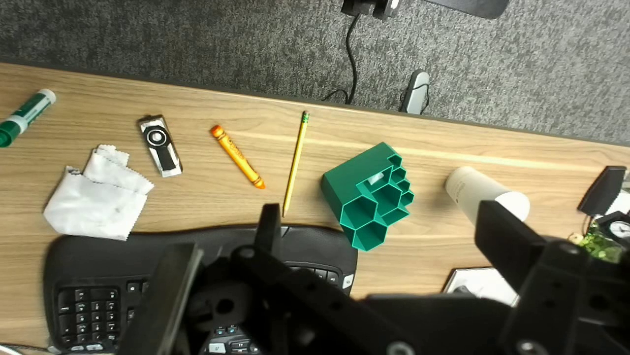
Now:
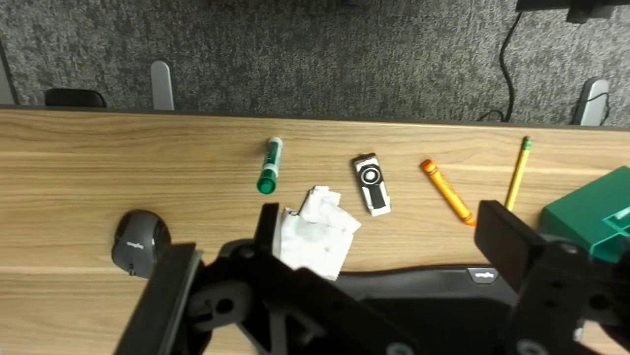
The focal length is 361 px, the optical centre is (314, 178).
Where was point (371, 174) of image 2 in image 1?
[157, 136]
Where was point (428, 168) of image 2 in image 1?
[216, 133]
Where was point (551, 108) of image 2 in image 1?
[386, 93]
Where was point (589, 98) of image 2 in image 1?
[414, 87]
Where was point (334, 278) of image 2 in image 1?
[125, 238]
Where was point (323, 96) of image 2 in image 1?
[174, 56]
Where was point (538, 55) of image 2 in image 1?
[378, 43]
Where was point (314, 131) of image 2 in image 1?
[92, 86]
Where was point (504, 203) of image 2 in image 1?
[290, 169]
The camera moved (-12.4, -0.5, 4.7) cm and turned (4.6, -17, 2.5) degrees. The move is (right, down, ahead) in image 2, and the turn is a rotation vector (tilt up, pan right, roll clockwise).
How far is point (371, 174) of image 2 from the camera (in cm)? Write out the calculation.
Same point in image 1: (157, 136)
Lens distortion: small
Without the rotation = (157, 136) rotated by (-4.6, 17, -2.5) degrees = (272, 172)
Disparity in x = 272 - 371 = -99 px
Pixels from centre = 272 - 314 = -42 px
Depth = (focal length × move right - pixels from centre × move ahead) / disparity = (361 × (-12.4) - (-42) × 4.7) / (-99) = (-4476.4 - (-197.4)) / (-99) = -4279 / (-99) = 43.2 cm
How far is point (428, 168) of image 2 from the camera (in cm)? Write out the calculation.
Same point in image 1: (216, 133)
Lens distortion: small
Without the rotation = (216, 133) rotated by (-4.6, 17, -2.5) degrees = (325, 165)
Disparity in x = 325 - 428 = -103 px
Pixels from centre = 325 - 314 = 11 px
Depth = (focal length × move right - pixels from centre × move ahead) / disparity = (361 × (-12.4) - 11 × 4.7) / (-103) = (-4476.4 - 51.7) / (-103) = -4528.1 / (-103) = 44.0 cm
